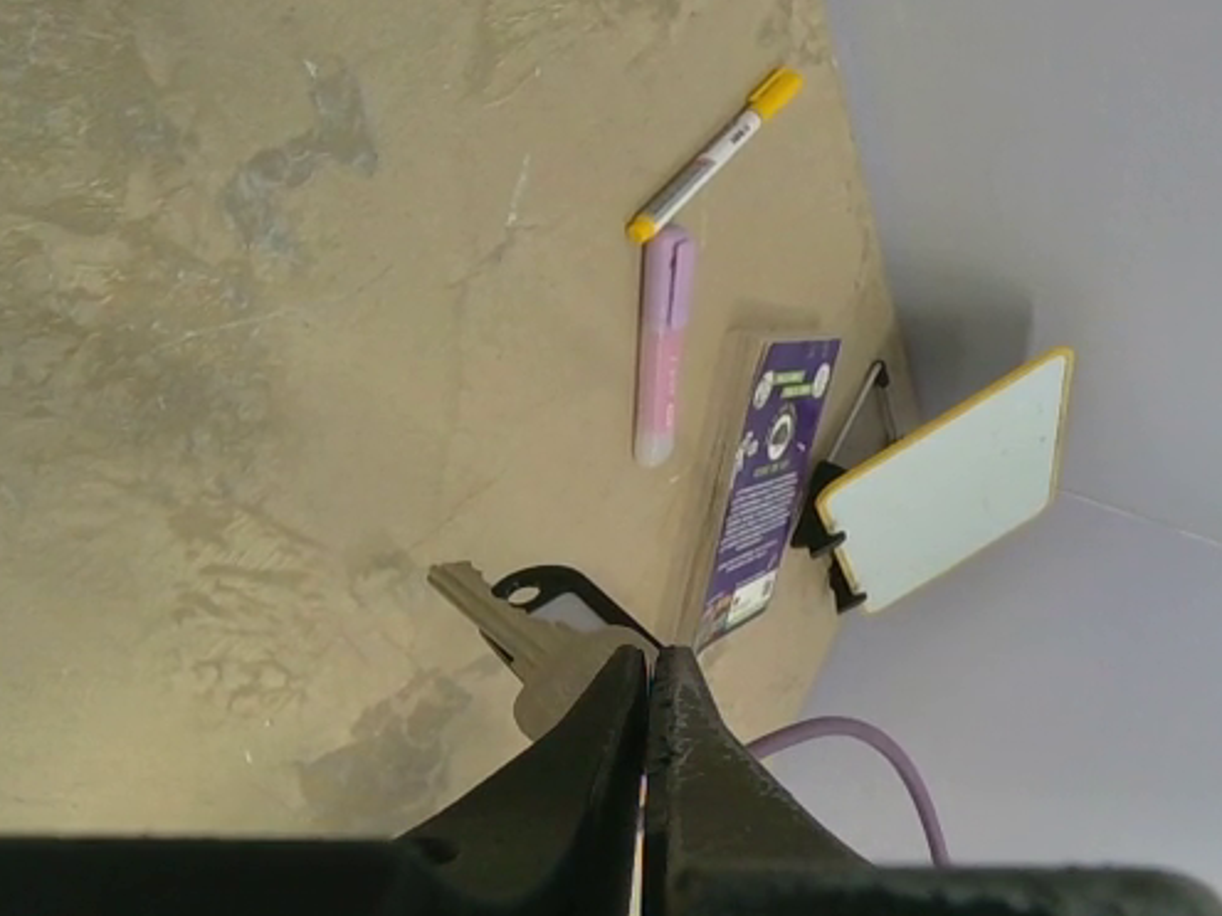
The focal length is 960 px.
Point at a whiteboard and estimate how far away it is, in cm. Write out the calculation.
Position in the image: (944, 492)
Endpoints: (837, 556), (1062, 423)
Size in the image = √((1062 − 837)² + (556 − 423)²) = 261 px
Actual size ≈ 21.1 cm
Depth = focal length × actual size ÷ size in the image = 960 × 21.1 ÷ 261 = 77.6 cm
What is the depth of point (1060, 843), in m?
0.863
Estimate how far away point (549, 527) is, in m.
0.442
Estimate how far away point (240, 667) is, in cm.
31.3
